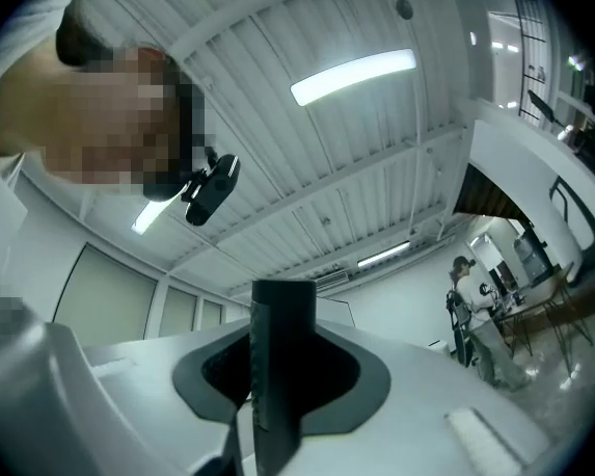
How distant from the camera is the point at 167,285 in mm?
2556

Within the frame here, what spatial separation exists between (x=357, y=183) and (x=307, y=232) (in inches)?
43.64

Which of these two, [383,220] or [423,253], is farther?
[423,253]

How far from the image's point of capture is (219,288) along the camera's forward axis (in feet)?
11.865

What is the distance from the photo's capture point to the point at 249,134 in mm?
1397

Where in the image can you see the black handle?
[280,357]

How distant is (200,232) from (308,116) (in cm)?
215.6

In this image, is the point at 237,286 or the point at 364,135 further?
the point at 237,286

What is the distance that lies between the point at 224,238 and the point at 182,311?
7.191ft

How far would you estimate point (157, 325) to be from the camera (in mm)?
1986

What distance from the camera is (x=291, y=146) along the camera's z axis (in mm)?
1576

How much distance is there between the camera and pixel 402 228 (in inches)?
111.57

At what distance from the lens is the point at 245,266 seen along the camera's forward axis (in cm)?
290.9

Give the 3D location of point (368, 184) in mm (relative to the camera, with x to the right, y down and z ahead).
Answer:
(1026, -775, 2142)

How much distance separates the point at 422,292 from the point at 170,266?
18.818 feet

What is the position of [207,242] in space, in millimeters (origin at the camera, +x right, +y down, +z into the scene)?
(-1342, 63, 2123)

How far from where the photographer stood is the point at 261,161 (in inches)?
64.23

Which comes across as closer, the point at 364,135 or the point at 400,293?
the point at 364,135
